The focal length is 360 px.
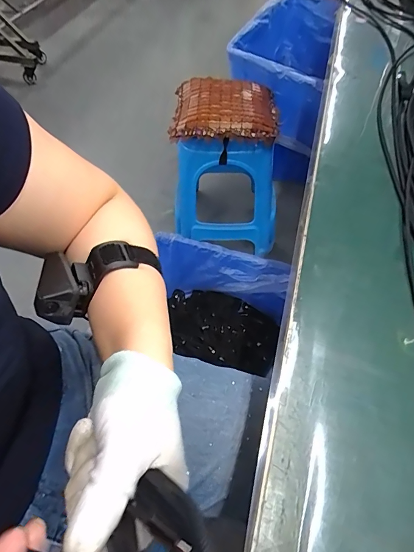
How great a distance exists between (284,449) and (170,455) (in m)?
0.105

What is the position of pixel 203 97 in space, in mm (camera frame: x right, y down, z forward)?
(-9, -487, 983)

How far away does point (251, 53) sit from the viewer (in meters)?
1.049

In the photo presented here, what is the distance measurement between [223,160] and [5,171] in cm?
84.6

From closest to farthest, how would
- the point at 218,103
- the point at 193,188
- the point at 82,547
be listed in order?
the point at 82,547 < the point at 218,103 < the point at 193,188

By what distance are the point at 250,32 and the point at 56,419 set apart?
1.193 metres

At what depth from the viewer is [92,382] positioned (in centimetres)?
44.1

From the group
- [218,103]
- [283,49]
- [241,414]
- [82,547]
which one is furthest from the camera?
[283,49]

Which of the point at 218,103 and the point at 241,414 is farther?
the point at 218,103

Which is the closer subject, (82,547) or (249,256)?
(82,547)

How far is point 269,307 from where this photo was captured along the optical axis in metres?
1.093

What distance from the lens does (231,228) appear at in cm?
120.4

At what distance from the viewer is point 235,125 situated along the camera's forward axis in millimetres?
940

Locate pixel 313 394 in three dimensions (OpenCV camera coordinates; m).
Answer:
(0.085, 0.094, 0.286)

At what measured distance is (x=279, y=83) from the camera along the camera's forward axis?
1.075 meters

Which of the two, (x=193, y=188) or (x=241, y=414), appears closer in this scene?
(x=241, y=414)

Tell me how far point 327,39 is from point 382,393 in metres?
1.258

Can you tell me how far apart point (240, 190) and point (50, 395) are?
121.2 cm

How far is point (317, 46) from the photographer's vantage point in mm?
1217

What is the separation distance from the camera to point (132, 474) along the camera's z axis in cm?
18.2

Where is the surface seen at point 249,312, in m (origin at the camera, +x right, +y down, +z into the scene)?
(0.139, 0.121, 1.188)

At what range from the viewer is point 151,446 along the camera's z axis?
0.632ft

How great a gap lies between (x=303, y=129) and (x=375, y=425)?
3.463ft
